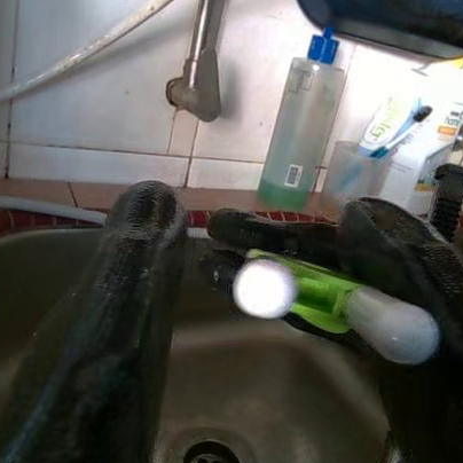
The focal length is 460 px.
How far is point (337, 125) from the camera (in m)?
0.624
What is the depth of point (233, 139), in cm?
55.7
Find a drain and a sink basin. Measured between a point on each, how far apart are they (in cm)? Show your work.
Drain: at (208, 453), depth ~ 41.3 cm
Sink basin: at (264, 393), depth ~ 49.0 cm
Difference across the image ~ 6.0 cm
Depth difference = 49.0 - 41.3 = 7.7 cm
Distance = sqrt(difference across the image**2 + depth difference**2) = sqrt(6.0**2 + 7.7**2) = 9.8 cm
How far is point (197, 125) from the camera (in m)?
0.528
